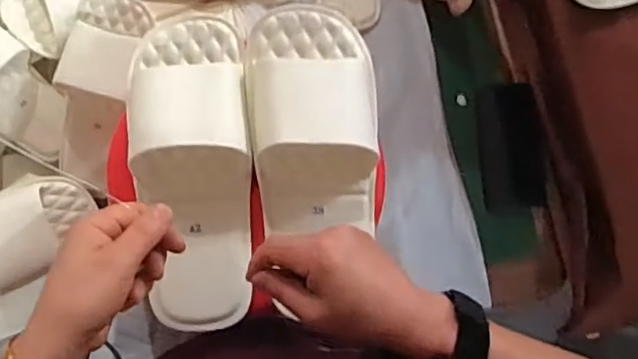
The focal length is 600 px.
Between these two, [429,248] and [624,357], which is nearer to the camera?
[429,248]

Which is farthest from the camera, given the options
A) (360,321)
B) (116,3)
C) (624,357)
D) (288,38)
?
(624,357)

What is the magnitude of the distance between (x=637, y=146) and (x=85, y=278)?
25.12 inches

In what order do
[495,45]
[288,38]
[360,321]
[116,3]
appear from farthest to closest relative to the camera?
[495,45]
[116,3]
[288,38]
[360,321]

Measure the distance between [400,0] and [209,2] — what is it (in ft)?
0.853

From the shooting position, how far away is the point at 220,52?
0.525m

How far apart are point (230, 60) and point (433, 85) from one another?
377 millimetres

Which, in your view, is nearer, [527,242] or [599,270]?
[599,270]

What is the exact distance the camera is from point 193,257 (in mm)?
503

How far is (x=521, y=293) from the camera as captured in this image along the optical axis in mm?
893

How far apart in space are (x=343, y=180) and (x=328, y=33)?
13.1 centimetres

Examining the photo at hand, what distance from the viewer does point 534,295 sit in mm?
880

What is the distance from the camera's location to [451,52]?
0.856 m

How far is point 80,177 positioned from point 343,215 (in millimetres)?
351

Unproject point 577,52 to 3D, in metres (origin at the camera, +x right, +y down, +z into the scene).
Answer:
(0.289, -0.148, 0.771)

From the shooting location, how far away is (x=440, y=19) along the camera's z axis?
0.845 m

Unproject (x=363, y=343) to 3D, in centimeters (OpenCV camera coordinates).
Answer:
(2.7, 11.1, 41.7)

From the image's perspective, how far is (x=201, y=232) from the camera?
0.504 meters

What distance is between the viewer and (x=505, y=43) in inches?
33.73

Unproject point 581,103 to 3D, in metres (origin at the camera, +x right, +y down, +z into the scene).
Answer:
(0.290, -0.088, 0.763)

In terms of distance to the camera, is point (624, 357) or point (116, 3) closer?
point (116, 3)

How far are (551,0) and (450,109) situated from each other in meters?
0.165

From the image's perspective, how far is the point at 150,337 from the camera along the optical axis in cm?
72.7
